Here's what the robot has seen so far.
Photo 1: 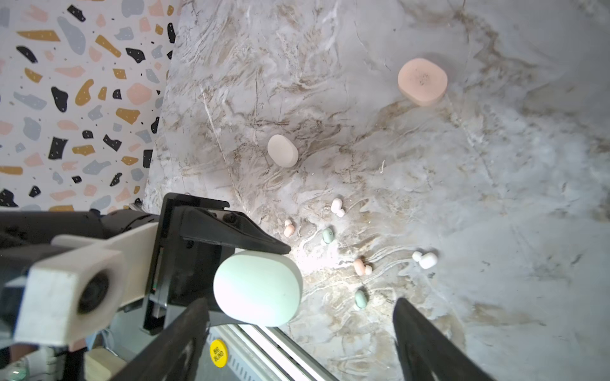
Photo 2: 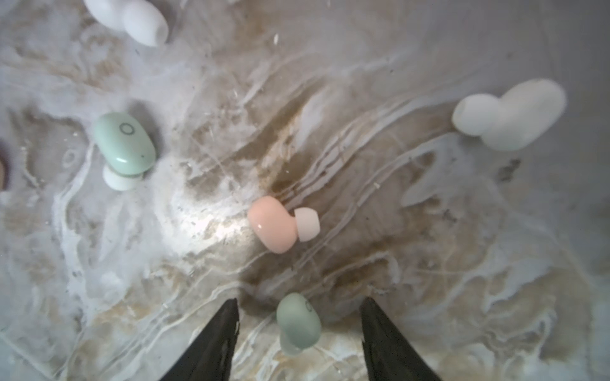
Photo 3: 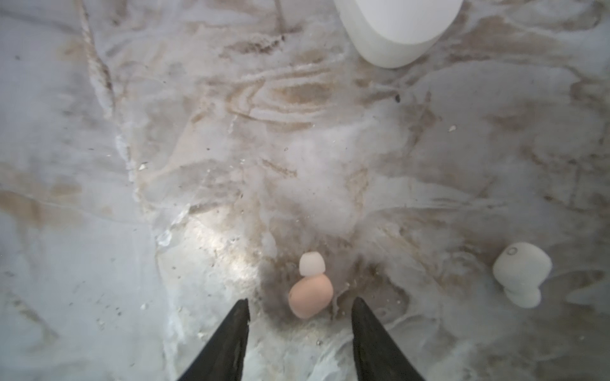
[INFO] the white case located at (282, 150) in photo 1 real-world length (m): 0.063
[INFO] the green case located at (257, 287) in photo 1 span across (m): 0.061
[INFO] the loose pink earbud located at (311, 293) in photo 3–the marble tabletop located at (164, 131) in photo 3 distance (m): 0.103
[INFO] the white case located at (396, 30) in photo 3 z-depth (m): 0.080
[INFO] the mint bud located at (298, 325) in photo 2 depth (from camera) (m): 0.095
